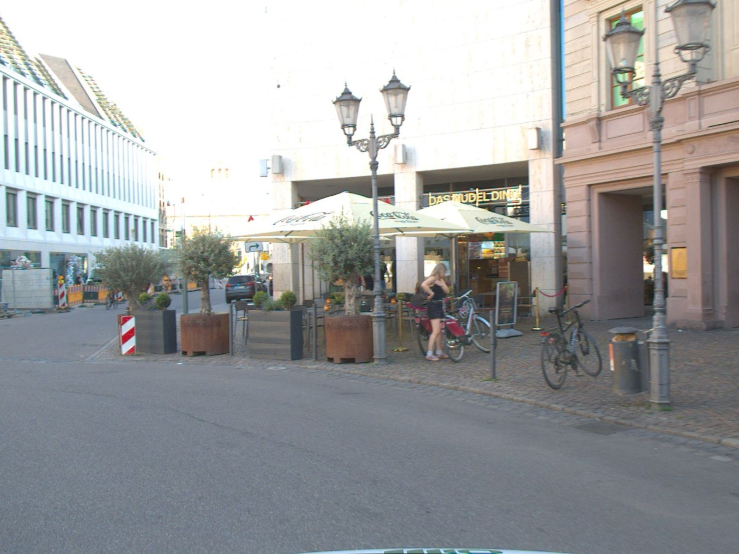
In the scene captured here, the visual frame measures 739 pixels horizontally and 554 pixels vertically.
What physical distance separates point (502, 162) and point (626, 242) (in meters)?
4.23

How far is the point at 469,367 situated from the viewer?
1141cm

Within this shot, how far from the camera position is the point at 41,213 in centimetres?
4901

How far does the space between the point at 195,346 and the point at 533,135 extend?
10.7 metres

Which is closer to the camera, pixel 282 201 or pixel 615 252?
pixel 615 252

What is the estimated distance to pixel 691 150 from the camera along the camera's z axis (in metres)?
15.7

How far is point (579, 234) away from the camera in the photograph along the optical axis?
19.0 metres

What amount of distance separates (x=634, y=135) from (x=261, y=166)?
12.6 m

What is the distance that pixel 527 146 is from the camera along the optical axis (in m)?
20.6

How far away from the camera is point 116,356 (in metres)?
15.4

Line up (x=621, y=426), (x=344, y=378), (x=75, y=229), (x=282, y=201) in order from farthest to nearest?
(x=75, y=229)
(x=282, y=201)
(x=344, y=378)
(x=621, y=426)

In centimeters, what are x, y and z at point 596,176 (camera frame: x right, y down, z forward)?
(566, -239, 1839)

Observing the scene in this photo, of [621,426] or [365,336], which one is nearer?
[621,426]

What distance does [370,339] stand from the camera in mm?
12550

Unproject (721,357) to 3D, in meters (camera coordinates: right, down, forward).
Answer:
(5.48, 1.19, 11.38)

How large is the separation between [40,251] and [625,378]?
46484mm

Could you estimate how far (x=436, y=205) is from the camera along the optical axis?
18.7m

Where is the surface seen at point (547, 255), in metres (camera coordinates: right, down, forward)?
(4.89, -0.55, 20.32)

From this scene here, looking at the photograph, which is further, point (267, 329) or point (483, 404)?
point (267, 329)

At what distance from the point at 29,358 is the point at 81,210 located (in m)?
44.3

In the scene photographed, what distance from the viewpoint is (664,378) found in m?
9.86

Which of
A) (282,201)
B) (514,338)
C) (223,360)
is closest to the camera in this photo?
(223,360)

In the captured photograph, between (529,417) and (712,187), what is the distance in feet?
33.3
